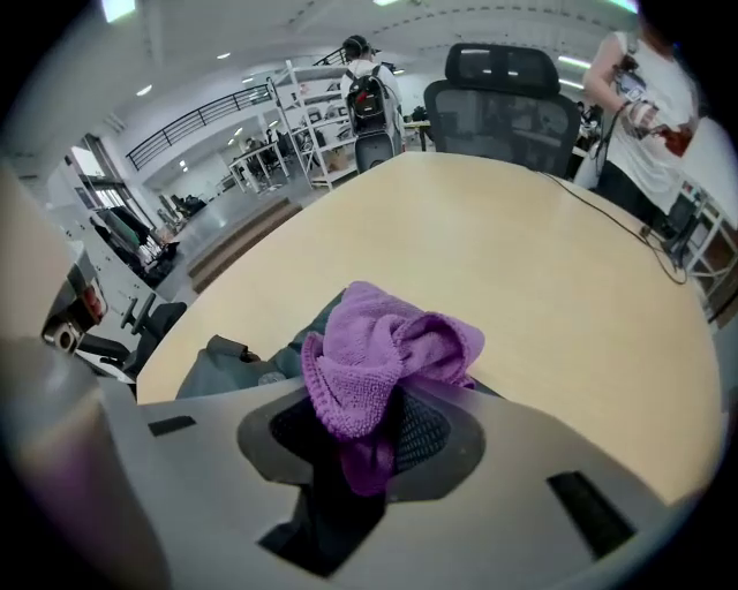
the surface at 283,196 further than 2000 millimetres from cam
yes
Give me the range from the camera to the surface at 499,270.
The estimated depth of the surface at 499,270 from the camera is 159 millimetres.
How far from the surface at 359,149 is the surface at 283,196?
The estimated distance from the surface at 359,149 to the surface at 283,196 is 1902 millimetres.
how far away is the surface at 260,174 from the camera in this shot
The surface at 260,174 has a depth from the camera of 3375 millimetres.
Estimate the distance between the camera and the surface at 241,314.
The estimated depth of the surface at 241,314 from the camera is 199 millimetres.
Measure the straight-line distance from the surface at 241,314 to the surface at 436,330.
A straight line from the surface at 241,314 to the surface at 436,330 would be 229 millimetres long.
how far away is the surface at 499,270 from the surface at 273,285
The surface at 273,285 and the surface at 499,270 sit about 272 millimetres from each other.
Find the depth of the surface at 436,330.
From the viewpoint of this photo, the surface at 436,330 is 84 millimetres away.
